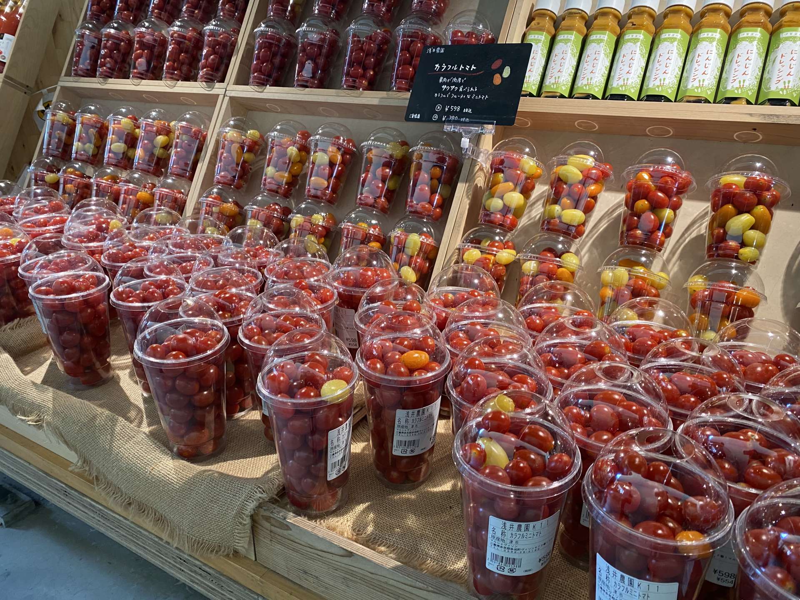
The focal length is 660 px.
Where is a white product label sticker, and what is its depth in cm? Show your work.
Location: (520, 546)
Edges: (486, 556), (558, 531)
Span in the image = √((558 - 486)² + (556 - 531)²) = 76 px
Real span ≈ 5.8 cm
Distance = focal length · real span / span in the image = 660 · 5.8 / 76 = 50.4 cm
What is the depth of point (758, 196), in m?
0.820
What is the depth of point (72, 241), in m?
1.017
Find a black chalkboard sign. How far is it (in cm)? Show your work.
Location: (470, 84)
Edges: (409, 98), (526, 70)
Span in the image = √((526 - 409)² + (98 - 70)²) = 120 px
Real span ≈ 17.7 cm
Distance = focal length · real span / span in the image = 660 · 17.7 / 120 = 97.3 cm
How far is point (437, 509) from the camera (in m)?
0.637
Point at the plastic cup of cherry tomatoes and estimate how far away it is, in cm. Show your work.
Location: (311, 417)
Edges: (305, 329), (318, 513)
Span in the image = √((318 - 305)² + (513 - 329)²) = 184 px
Real span ≈ 17.3 cm
Distance = focal length · real span / span in the image = 660 · 17.3 / 184 = 62.1 cm
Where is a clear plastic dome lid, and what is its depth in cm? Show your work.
Location: (657, 485)
Edges: (593, 464), (732, 523)
Span in the image = √((732 - 593)² + (523 - 464)²) = 151 px
Real span ≈ 10.8 cm
Distance = focal length · real span / span in the image = 660 · 10.8 / 151 = 47.2 cm
